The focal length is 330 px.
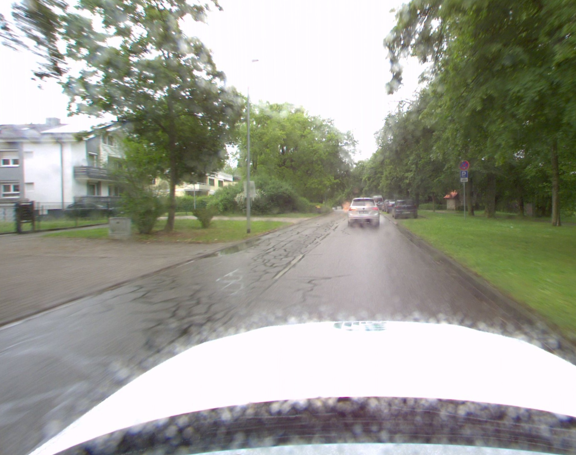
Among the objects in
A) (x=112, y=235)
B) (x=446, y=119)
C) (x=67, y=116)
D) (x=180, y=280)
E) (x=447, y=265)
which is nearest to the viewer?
(x=447, y=265)

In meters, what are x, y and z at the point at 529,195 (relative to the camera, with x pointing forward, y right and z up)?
(26.32, 22.13, 2.74)

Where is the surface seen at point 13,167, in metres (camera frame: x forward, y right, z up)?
(34.81, -23.80, 5.61)

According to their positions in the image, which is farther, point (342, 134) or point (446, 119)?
point (342, 134)

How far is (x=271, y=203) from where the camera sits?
34.1 meters

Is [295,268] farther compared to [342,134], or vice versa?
[342,134]

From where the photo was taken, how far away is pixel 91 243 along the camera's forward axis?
13.7 meters

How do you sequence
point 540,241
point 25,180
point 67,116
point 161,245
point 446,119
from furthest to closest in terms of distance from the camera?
1. point 25,180
2. point 67,116
3. point 161,245
4. point 540,241
5. point 446,119

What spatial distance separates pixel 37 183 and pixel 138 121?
24.7m

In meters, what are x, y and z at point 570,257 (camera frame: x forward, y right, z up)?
(6.46, 6.41, -0.73)

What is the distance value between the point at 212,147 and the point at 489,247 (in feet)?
40.9

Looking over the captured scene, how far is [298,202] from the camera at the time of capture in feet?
127

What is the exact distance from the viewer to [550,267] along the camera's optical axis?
18.0 feet

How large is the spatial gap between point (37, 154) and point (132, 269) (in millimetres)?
31728

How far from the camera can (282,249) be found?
443 inches

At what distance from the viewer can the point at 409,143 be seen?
26.0 metres

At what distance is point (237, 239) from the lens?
1499cm

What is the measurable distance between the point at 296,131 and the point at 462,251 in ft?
126

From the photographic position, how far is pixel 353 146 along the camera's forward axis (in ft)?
152

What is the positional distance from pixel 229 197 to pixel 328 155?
16.4 metres

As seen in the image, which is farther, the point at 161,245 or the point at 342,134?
the point at 342,134

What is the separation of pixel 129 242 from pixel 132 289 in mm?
7478

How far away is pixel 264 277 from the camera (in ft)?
22.9
